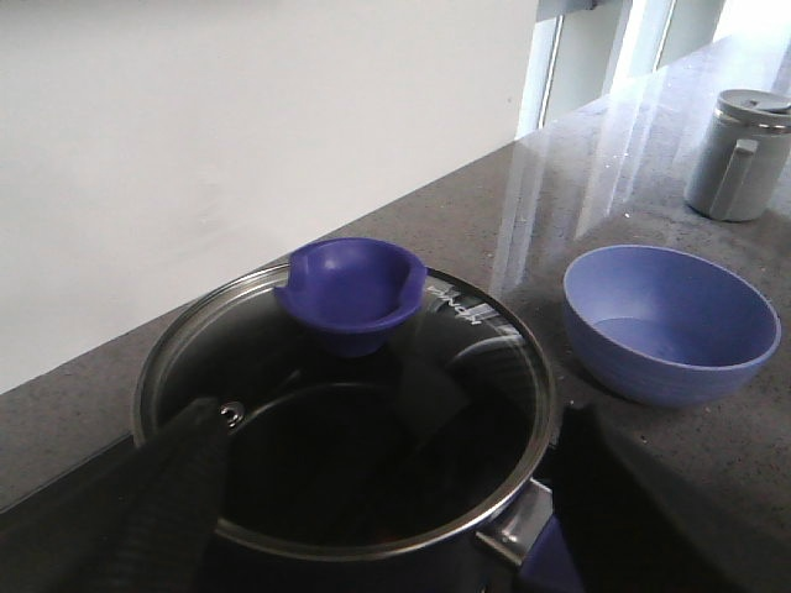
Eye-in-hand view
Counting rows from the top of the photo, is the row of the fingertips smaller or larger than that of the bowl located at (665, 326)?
larger
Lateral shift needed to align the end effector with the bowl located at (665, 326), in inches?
8.9 inches to the right
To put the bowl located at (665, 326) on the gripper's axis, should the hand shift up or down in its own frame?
down
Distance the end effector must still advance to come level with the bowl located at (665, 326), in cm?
approximately 35.5 centimeters
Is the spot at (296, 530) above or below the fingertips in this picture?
below
